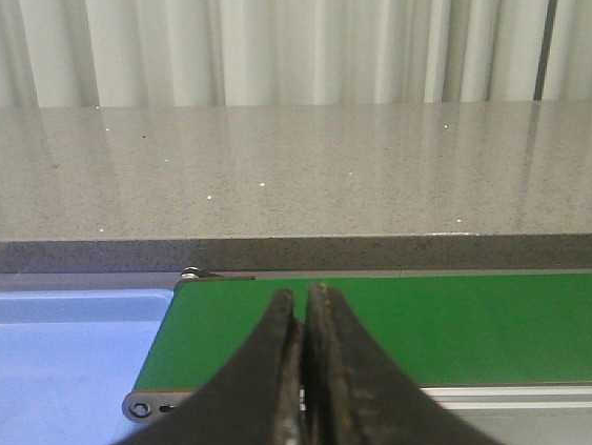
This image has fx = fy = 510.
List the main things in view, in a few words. Green panel with metal edge, pale blue surface, speckled grey slab, pale panelled wall, blurry dark gripper
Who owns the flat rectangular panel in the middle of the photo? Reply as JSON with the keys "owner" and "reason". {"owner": null, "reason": "The photo doesn't show who owns the panel."}
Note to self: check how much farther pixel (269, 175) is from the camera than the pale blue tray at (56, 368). Pixel (269, 175) is 8.4 inches farther back.
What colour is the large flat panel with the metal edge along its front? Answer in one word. Green
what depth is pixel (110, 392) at Roughly 19.1 inches from the viewpoint.
